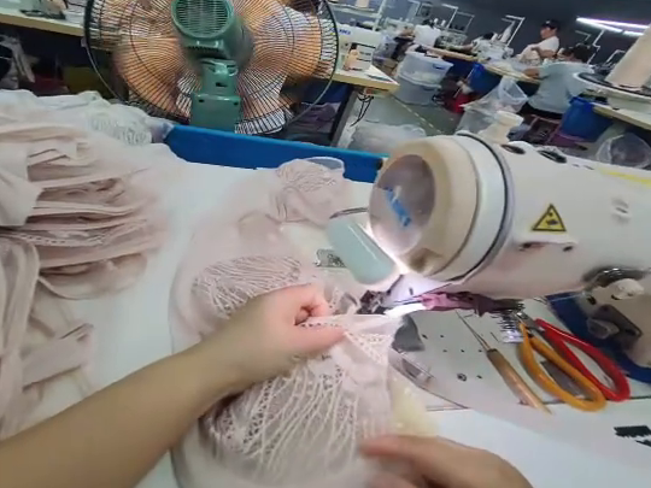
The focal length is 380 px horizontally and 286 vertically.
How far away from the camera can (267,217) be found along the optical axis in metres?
0.439

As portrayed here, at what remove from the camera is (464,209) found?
0.186m

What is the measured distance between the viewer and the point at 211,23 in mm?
527

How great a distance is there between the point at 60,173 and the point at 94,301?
0.142m

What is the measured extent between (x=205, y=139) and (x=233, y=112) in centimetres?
9.0

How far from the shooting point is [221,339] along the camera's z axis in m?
0.247

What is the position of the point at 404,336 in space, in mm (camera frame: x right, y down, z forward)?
(73, 113, 383)

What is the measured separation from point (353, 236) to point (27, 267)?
0.227 m

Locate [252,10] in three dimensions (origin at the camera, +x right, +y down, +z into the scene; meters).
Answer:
(-0.151, -0.640, 0.688)

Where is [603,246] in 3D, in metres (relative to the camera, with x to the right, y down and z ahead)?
(0.149, 0.000, 0.211)

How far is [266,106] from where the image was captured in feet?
2.662

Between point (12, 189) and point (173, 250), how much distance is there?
156 mm

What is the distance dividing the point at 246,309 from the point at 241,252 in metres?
0.145

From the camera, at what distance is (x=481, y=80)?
152.62 inches

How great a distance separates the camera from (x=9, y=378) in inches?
9.49

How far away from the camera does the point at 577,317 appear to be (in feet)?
1.554

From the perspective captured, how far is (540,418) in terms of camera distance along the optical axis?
34.6 centimetres
